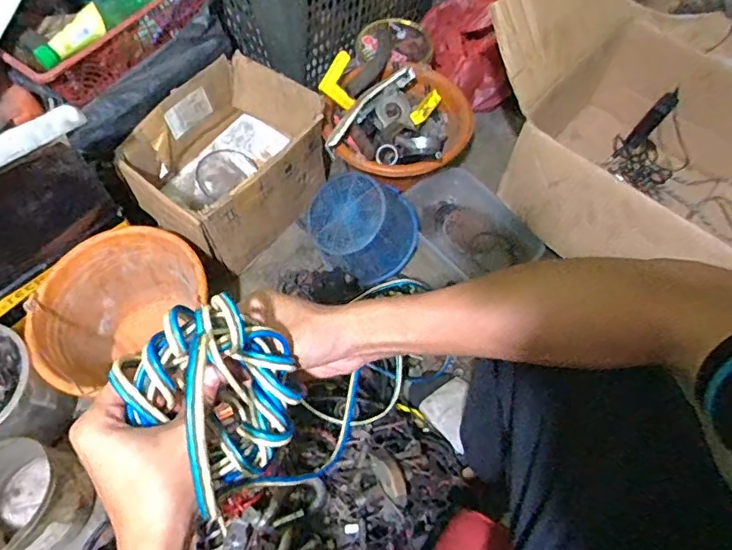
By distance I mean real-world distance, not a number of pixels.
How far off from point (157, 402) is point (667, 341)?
0.327 metres

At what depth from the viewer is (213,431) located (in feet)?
1.222

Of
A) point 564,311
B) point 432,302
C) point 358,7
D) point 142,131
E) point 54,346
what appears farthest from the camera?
point 358,7

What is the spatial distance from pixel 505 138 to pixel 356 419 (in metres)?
0.683

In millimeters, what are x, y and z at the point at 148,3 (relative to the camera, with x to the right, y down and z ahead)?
(-346, -433, 835)

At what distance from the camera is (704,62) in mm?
937

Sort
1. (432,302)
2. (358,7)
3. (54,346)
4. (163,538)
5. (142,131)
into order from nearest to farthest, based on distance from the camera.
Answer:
(163,538) → (432,302) → (54,346) → (142,131) → (358,7)

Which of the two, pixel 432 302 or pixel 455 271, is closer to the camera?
pixel 432 302

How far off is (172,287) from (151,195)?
17.0cm

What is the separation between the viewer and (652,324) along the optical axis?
33.5 cm

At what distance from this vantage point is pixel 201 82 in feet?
2.989

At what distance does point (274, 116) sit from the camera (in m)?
0.956

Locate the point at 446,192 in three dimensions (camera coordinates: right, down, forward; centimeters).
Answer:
(15.4, -15.8, 101.1)

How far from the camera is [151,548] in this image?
0.986 ft

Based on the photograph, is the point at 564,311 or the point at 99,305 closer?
the point at 564,311

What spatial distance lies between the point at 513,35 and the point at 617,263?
56.1 cm

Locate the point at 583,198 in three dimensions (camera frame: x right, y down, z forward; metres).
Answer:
(0.339, -0.119, 0.828)

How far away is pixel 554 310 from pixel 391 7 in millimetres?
903

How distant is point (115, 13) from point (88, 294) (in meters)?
0.437

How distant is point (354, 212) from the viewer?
851mm

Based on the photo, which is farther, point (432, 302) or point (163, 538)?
point (432, 302)

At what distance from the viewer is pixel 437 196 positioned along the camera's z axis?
1018mm

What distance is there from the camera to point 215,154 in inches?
38.49
